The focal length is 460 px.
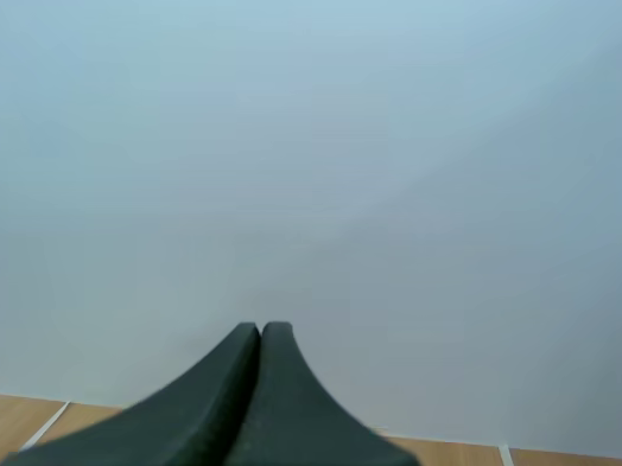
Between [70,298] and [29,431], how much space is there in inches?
7.64

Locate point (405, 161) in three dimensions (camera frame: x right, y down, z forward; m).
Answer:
(0.103, -0.078, 0.504)

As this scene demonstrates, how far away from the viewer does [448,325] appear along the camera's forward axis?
0.56 m

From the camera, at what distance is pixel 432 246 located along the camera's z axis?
0.53 metres

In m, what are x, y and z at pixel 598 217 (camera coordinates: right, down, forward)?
(0.313, -0.017, 0.495)

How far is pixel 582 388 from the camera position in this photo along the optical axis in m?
0.56

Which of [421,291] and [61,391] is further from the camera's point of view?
[61,391]

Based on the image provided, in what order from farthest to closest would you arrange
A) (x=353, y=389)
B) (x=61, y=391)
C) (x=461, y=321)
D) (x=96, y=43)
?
1. (x=61, y=391)
2. (x=353, y=389)
3. (x=461, y=321)
4. (x=96, y=43)

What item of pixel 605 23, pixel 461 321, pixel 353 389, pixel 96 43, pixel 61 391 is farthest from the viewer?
pixel 61 391

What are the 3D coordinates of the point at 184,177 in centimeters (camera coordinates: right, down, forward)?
(-14.9, -6.6, 54.3)

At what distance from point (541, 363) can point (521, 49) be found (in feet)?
1.20

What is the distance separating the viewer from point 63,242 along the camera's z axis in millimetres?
600

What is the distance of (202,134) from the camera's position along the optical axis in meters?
0.52

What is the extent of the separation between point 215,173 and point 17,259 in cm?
31.3

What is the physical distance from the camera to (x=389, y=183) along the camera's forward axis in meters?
0.51

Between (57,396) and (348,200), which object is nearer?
(348,200)

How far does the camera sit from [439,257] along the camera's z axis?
1.755ft

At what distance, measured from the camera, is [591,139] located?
46.9cm

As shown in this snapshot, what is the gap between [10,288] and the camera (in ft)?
2.10

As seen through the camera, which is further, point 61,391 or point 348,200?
point 61,391

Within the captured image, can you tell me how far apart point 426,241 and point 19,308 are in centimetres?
56.2

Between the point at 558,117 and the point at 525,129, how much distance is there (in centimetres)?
3.4

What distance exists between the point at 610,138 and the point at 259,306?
43.8 centimetres
